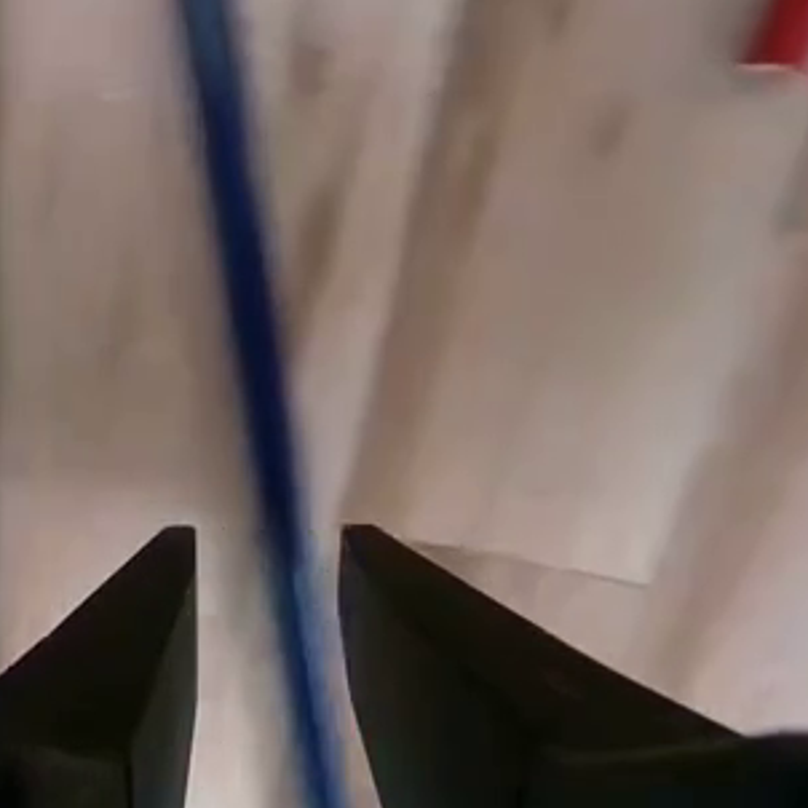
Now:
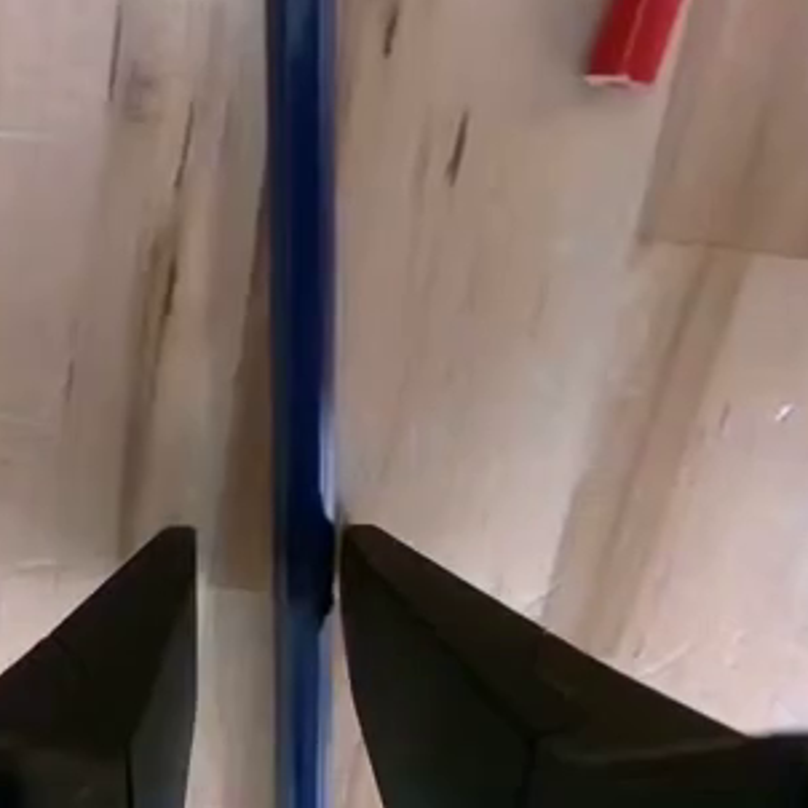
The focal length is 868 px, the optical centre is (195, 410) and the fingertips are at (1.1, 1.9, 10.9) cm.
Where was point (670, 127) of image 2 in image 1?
out of view
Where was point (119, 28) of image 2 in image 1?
[301, 1]
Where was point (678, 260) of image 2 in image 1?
out of view
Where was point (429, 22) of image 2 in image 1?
[596, 8]
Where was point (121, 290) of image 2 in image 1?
[284, 246]
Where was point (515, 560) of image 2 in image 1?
[632, 526]
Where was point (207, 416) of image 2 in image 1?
[349, 373]
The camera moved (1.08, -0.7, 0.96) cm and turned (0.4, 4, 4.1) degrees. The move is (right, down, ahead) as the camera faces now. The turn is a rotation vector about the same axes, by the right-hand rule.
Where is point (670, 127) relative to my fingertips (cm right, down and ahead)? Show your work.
In image 1: out of view, so can't triangulate
Depth ≈ 9.9 cm
Right of the camera = (x - centre x) * depth / focal length = (670 - 195) * 9.9 / 868 = 5.4 cm
Down from the camera = (y - centre y) * depth / focal length = (127 - 410) * 9.9 / 868 = -3.2 cm
From the fingertips = (right, down, depth) - fingertips = (5.4, -3.2, 9.9) - (1.1, 1.9, 10.9) = (4.3, -5.1, -1.0) cm
Between the fingers? no
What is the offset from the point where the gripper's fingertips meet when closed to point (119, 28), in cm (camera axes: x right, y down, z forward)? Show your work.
In image 1: (301, 1)
Lens distortion: small
With the camera's turn undone = (301, 1) rotated by (-0.4, -4, -4.1) degrees = (211, 6)
Parallax in x = 211 - 119 = 92 px
Pixels from centre = 211 - 195 = 16 px
Depth = (focal length * move right - pixels from centre * move ahead) / parallax = (868 * 1.08 - 16 * 0.96) / 92 = (937.44 - 15.36) / 92 = 922.08 / 92 = 10.0 cm
Right of the camera = (x - centre x) * depth / focal length = (119 - 195) * 10.0 / 868 = -0.9 cm
Down from the camera = (y - centre y) * depth / focal length = (28 - 410) * 10.0 / 868 = -4.4 cm
From the fingertips = (right, down, depth) - fingertips = (-0.9, -4.4, 10.0) - (1.1, 1.9, 10.9) = (-2.0, -6.3, -0.9) cm
Between the fingers? no
